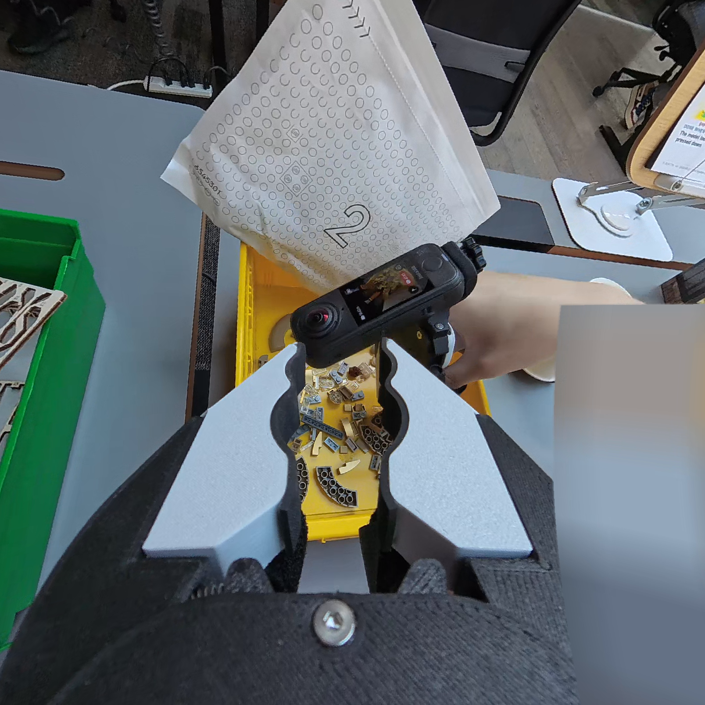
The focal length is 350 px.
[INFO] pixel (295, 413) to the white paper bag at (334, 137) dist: 0.232m
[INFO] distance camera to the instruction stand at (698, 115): 0.455m
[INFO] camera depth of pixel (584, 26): 3.353m
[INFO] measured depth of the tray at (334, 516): 0.311m
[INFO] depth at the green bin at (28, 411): 0.215m
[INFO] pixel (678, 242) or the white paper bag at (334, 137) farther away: Pixel (678, 242)
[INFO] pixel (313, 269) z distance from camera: 0.347m
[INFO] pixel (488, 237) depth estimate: 0.574m
